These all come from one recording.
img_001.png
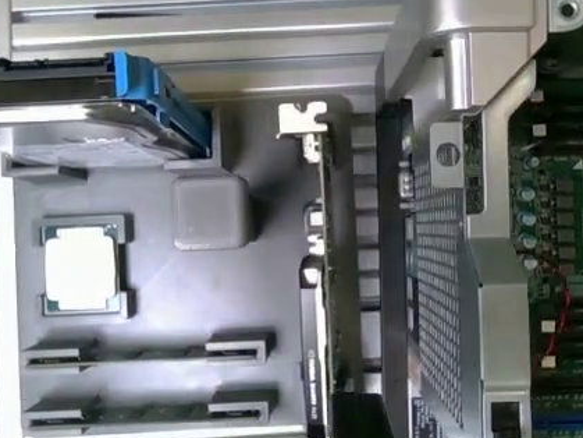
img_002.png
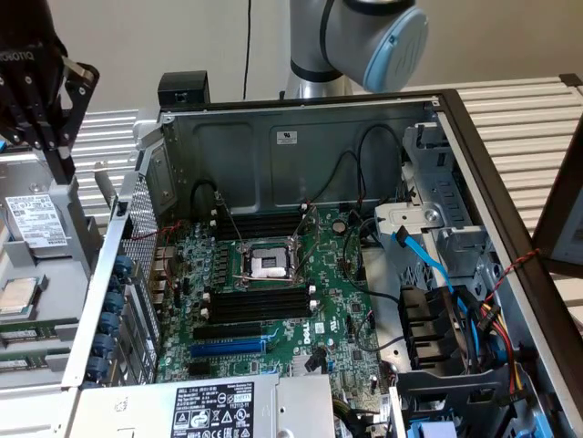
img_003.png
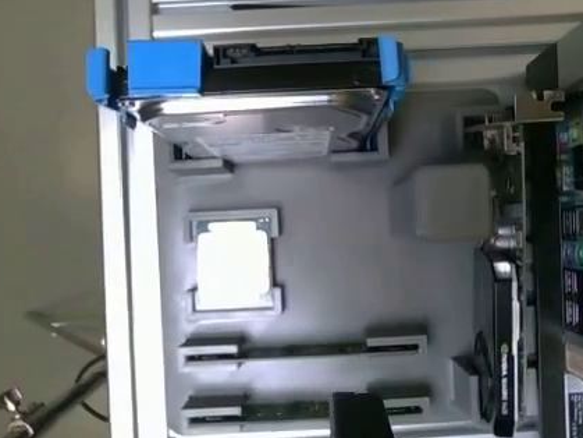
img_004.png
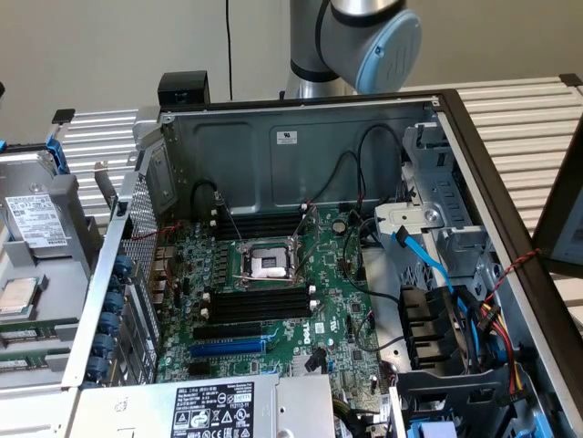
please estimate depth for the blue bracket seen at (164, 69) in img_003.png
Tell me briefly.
Approximately 19.2 cm.
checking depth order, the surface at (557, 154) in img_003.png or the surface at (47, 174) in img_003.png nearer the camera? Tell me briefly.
The surface at (557, 154) in img_003.png, I think.
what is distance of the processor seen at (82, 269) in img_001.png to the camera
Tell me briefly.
Roughly 33.8 cm.
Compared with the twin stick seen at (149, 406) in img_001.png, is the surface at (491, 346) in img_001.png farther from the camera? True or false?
False
